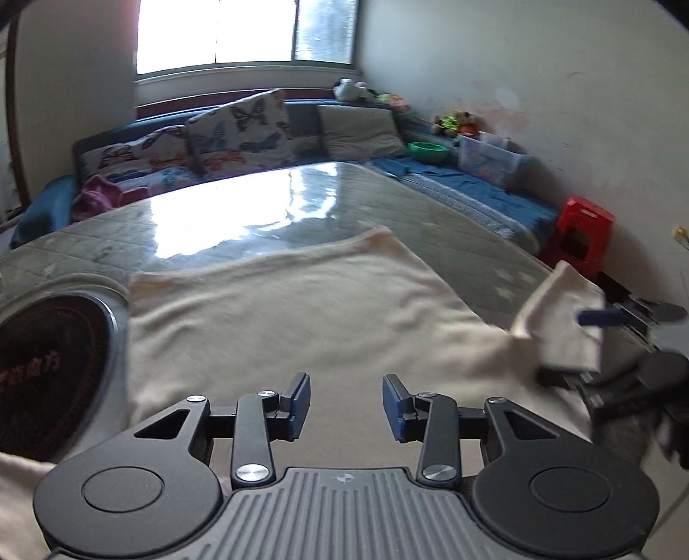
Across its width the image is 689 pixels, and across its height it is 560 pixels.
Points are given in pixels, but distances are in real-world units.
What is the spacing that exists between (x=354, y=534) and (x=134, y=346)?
8.97 inches

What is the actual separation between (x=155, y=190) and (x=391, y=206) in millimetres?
1274

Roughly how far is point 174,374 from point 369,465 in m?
0.141

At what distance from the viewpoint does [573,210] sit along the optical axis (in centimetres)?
131.3

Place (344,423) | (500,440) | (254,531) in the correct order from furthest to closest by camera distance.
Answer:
1. (344,423)
2. (500,440)
3. (254,531)

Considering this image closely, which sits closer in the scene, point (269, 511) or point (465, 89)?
point (269, 511)

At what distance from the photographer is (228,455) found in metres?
0.151

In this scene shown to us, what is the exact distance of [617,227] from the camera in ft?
4.434

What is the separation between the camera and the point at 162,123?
141.8cm

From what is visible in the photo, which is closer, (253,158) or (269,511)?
(269,511)

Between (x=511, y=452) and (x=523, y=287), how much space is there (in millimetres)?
314

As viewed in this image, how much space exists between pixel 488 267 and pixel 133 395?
1.213 ft

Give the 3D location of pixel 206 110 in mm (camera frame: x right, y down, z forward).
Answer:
(-793, -991, 1542)

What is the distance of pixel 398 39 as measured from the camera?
2.169 meters

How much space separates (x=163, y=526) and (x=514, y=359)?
236mm

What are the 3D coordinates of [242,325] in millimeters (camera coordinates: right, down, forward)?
(-79, 34, 239)

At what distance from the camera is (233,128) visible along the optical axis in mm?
1577

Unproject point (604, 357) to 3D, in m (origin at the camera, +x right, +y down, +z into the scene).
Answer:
(0.267, 0.073, 0.241)

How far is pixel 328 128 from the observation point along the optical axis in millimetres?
1960

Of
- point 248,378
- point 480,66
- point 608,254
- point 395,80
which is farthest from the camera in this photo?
point 395,80

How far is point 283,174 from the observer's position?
0.571m

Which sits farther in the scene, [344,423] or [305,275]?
[305,275]

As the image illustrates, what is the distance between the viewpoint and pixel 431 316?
0.263 metres
